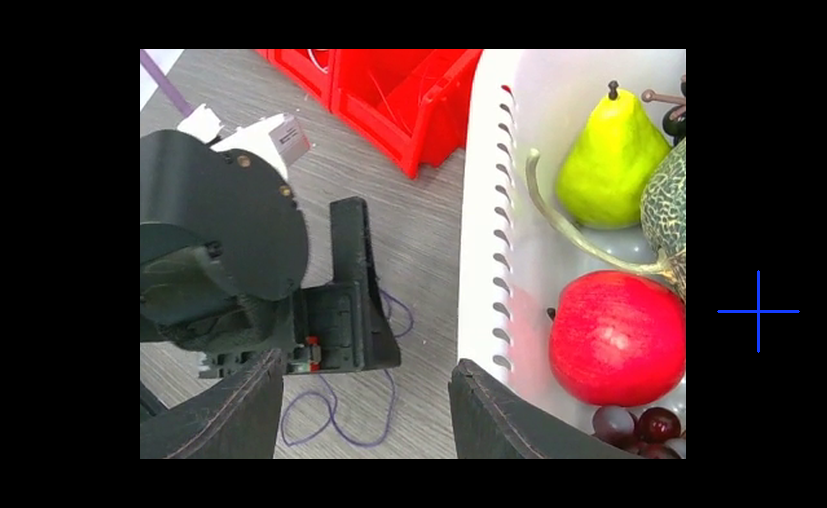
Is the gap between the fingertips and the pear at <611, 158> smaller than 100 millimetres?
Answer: Nope.
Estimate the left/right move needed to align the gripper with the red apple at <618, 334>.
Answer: 126 millimetres right.
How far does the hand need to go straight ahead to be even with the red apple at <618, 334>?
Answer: 71 millimetres.
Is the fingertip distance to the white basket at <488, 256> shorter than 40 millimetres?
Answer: Nope.
